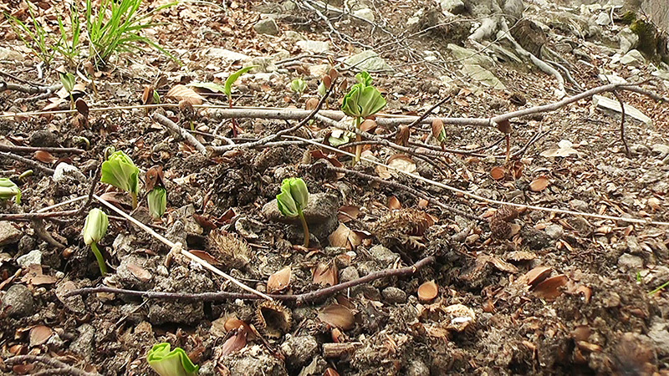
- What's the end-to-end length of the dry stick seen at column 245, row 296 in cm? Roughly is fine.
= 23
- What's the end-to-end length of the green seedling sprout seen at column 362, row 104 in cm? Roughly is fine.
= 8
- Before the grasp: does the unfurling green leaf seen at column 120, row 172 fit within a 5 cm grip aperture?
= yep
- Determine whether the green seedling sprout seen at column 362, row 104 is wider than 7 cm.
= nope
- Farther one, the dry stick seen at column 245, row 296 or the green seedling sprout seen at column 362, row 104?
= green seedling sprout
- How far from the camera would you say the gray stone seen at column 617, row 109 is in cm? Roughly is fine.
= 79
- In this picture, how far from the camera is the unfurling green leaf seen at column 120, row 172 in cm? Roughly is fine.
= 42
